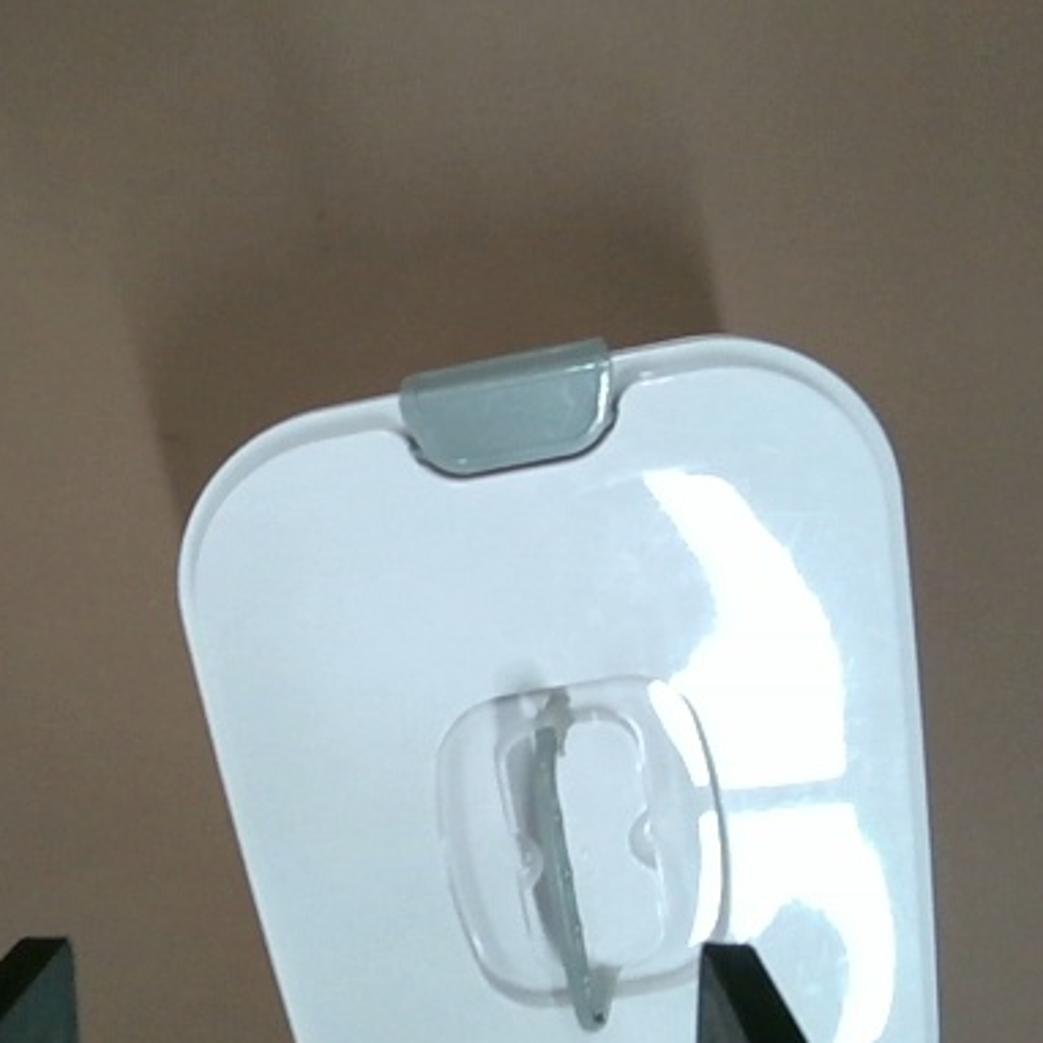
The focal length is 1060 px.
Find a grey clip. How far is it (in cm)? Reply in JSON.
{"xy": [533, 408], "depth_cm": 31.9}
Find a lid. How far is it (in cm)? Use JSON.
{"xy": [563, 689], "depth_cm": 35.0}
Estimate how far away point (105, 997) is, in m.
0.559
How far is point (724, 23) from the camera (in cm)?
43.3
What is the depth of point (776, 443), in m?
0.324
